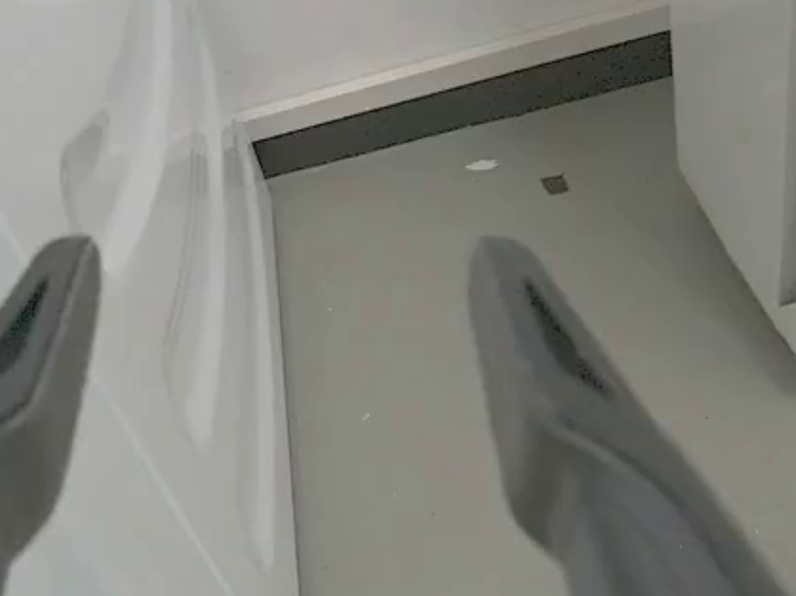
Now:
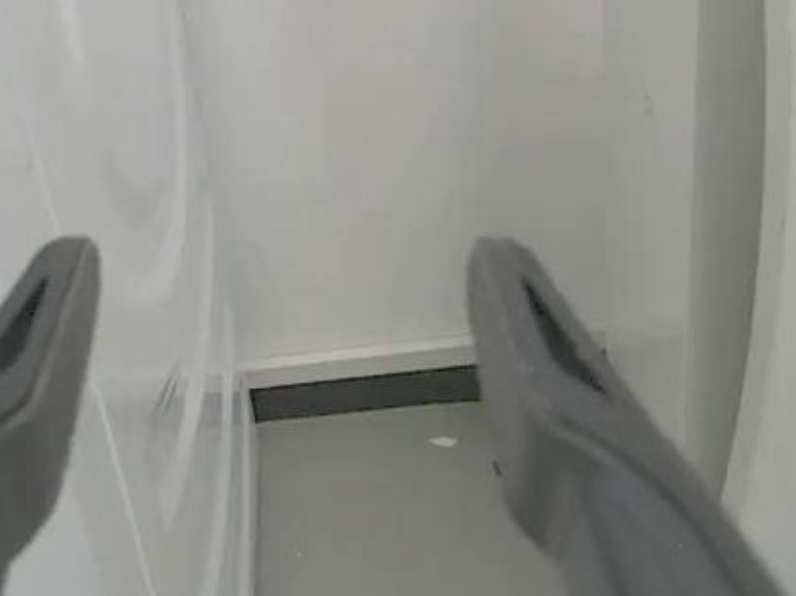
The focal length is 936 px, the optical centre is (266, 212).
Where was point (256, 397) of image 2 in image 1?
[260, 150]
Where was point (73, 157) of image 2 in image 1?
out of view
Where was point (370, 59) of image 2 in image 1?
out of view
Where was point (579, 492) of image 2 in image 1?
on the gripper
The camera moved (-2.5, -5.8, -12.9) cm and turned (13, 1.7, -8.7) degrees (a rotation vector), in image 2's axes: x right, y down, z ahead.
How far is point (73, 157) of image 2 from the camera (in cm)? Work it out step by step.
Match in image 1: out of view, so can't triangulate
Depth by eye ≈ 36.7 cm
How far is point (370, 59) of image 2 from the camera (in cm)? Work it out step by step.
Match in image 1: out of view, so can't triangulate
Depth by eye ≈ 77.8 cm
